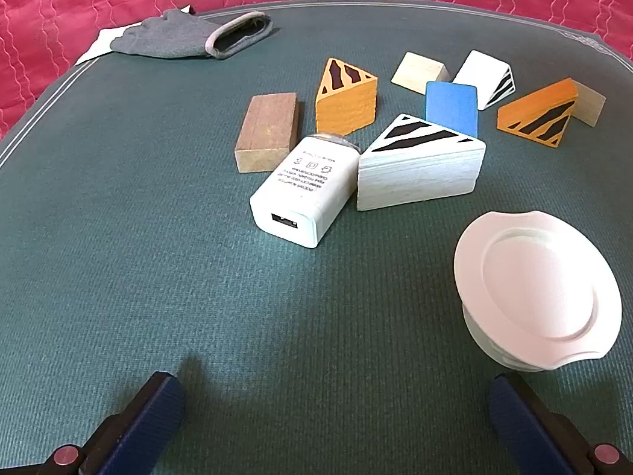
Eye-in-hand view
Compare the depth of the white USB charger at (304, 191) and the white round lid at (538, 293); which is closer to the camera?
the white round lid
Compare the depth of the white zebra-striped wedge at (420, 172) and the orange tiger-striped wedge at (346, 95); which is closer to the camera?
the white zebra-striped wedge
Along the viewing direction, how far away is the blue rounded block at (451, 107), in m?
~0.184 metres
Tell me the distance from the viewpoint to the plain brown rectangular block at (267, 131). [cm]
~17.5 centimetres
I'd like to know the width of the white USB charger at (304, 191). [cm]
~3.1 centimetres
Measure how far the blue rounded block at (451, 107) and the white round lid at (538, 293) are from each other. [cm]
~12.1 centimetres
